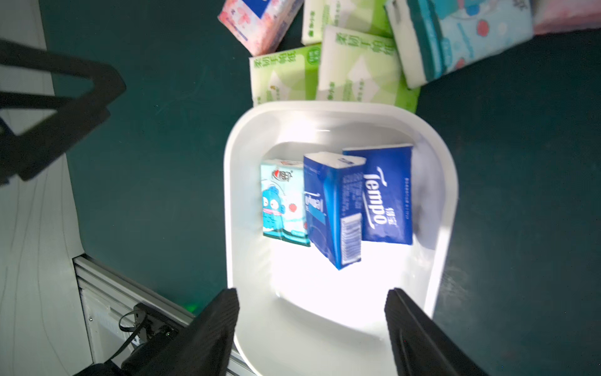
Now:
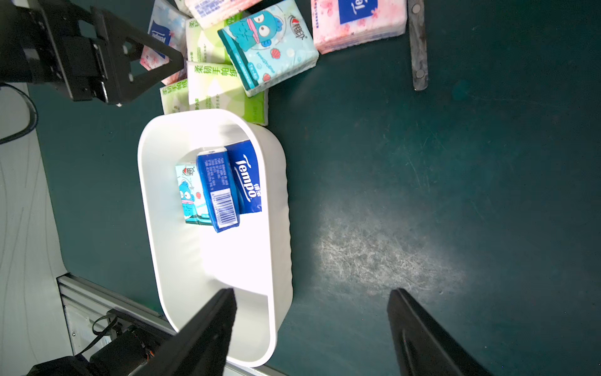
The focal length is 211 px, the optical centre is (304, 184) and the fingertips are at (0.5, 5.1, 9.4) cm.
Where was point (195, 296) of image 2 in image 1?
[264, 319]
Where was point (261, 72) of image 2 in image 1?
[457, 55]
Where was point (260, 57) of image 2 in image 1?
[461, 32]
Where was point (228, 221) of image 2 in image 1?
[352, 256]
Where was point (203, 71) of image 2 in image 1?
[348, 42]
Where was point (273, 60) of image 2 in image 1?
[477, 39]
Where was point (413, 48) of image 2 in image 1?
out of view
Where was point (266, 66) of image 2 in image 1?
[465, 47]
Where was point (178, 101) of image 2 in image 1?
[278, 79]
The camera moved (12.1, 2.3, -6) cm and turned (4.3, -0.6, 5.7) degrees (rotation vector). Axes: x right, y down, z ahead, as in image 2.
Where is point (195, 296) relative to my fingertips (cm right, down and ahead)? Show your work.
Same point in image 1: (264, 319)
Lens distortion: small
Without the rotation = (264, 319) rotated by (-4.3, 0.6, -5.7) degrees = (279, 346)
Shift in x = 279 − 195 = 84 px
Pixels from centre = 279 − 304 = -25 px
Depth = (focal length × move right − pixels from centre × move ahead) / shift = (211 × 12.1 − (-25) × (-6)) / 84 = (2553.1 − 150) / 84 = 2403.1 / 84 = 28.6 cm
Right of the camera ≈ -14.9 cm
Down from the camera ≈ 14.2 cm
From the fingertips = (right, down, depth) − fingertips = (-14.9, 14.2, 28.6) − (0.5, 5.1, 9.4) = (-15.4, 9.1, 19.2) cm
Between the fingers? no
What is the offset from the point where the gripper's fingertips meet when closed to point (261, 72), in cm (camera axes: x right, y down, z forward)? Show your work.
Same point in image 1: (457, 55)
Lens distortion: small
Without the rotation = (457, 55) rotated by (-4.3, 0.6, -5.7) degrees = (441, 61)
Shift in x = 441 − 261 = 180 px
Pixels from centre = 441 − 304 = 137 px
Depth = (focal length × move right − pixels from centre × move ahead) / shift = (211 × 12.1 − 137 × (-6)) / 180 = (2553.1 − (-822)) / 180 = 3375.1 / 180 = 18.8 cm
Right of the camera ≈ -3.8 cm
Down from the camera ≈ -9.3 cm
From the fingertips = (right, down, depth) − fingertips = (-3.8, -9.3, 18.8) − (0.5, 5.1, 9.4) = (-4.3, -14.4, 9.4) cm
Between the fingers? no
